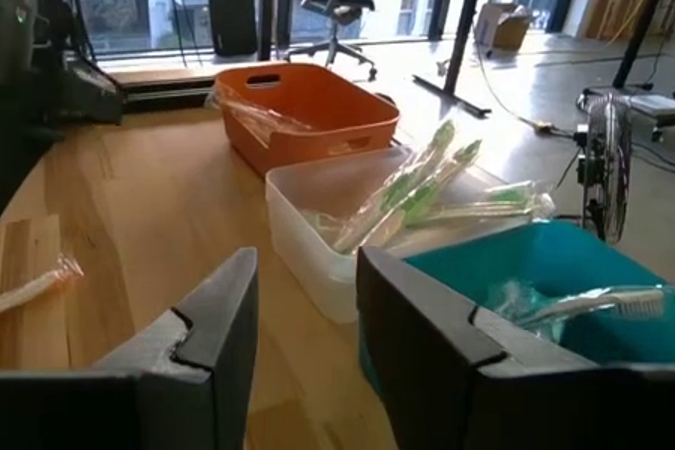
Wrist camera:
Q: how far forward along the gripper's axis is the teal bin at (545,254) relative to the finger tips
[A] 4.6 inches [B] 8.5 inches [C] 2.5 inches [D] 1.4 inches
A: B
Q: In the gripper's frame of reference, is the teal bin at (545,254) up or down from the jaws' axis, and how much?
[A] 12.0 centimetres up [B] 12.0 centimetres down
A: B
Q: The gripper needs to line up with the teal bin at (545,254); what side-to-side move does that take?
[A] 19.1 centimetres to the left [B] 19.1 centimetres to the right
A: B
